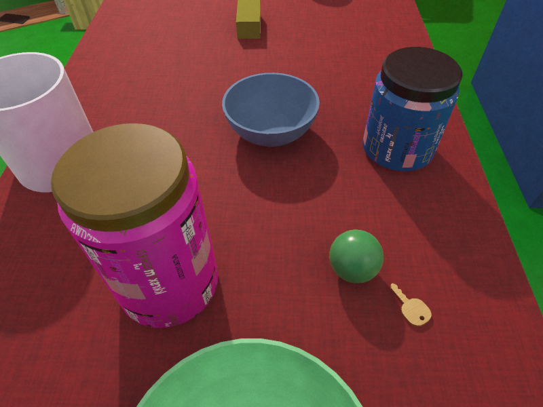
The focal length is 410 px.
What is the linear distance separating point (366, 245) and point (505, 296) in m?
0.133

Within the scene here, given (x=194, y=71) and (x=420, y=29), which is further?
(x=420, y=29)

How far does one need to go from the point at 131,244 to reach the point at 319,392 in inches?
6.35

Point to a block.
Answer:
(248, 19)

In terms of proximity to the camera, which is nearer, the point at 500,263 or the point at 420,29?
the point at 500,263

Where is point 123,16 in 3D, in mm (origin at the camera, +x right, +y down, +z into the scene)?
(-238, -301, 666)

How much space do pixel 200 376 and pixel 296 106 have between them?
324 millimetres

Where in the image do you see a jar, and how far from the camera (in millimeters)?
(410,107), 378 millimeters

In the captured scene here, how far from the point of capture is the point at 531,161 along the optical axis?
4.231ft

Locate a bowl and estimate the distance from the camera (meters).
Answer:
(271, 108), 0.505 meters

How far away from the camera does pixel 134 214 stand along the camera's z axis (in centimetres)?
22.8

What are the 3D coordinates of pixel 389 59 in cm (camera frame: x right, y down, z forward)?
(11.3, -13.7, 39.4)

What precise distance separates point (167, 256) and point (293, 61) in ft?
1.332

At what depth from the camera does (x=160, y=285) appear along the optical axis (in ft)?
0.931

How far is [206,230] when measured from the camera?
30.1 centimetres

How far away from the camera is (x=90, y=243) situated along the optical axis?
24.2 centimetres

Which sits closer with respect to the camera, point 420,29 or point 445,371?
point 445,371

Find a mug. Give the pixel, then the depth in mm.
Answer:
(38, 119), 371 mm

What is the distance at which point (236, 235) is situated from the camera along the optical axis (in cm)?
39.8

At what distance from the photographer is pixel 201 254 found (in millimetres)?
298

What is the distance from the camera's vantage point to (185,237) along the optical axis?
26.6cm
